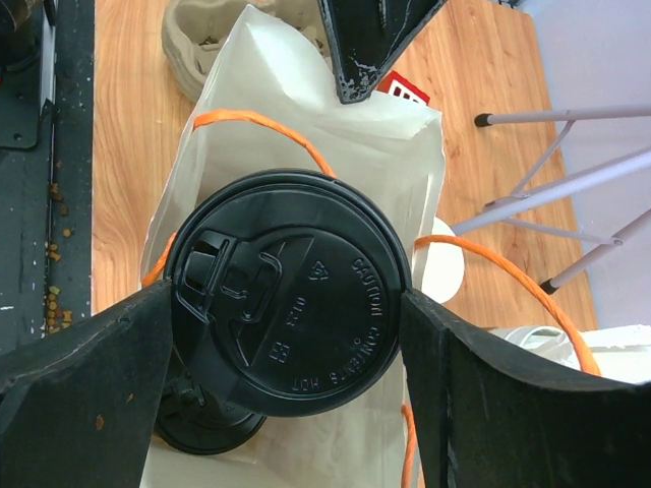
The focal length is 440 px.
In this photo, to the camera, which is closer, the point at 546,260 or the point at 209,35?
the point at 209,35

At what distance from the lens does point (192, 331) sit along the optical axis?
0.139 meters

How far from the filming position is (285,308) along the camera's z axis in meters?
0.143

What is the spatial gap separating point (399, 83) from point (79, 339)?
0.536m

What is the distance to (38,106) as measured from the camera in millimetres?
379

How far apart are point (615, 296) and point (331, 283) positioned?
69.3 centimetres

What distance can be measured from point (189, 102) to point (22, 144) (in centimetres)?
16.3

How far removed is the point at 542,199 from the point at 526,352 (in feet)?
1.288

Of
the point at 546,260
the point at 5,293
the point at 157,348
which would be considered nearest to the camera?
the point at 157,348

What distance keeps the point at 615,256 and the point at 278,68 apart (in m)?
0.672

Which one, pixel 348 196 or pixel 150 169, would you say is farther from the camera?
pixel 150 169

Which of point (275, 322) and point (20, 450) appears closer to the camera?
point (20, 450)

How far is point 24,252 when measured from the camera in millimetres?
357

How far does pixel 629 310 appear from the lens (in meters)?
0.660

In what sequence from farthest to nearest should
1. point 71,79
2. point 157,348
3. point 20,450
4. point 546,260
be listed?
point 546,260
point 71,79
point 157,348
point 20,450

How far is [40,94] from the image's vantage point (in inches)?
15.07

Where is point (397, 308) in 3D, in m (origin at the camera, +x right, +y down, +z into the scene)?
(0.023, 0.021, 0.144)

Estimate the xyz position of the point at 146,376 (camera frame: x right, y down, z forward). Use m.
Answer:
(-0.049, 0.037, 0.118)

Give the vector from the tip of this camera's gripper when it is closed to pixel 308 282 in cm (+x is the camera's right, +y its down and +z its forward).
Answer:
(0.8, -0.5, -0.7)

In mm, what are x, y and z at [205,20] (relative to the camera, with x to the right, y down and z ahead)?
(-118, -220, 421)

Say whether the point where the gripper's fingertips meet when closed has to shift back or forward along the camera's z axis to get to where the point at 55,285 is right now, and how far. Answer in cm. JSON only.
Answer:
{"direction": "forward", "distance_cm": 22.6}

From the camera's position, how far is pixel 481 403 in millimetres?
78

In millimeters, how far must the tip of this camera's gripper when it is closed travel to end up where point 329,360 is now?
26

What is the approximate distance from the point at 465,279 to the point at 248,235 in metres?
0.494

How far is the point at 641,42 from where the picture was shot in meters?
0.648

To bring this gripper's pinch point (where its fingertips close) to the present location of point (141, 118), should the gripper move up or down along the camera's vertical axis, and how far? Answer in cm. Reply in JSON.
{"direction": "up", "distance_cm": 14.4}

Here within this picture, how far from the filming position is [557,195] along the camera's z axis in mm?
430
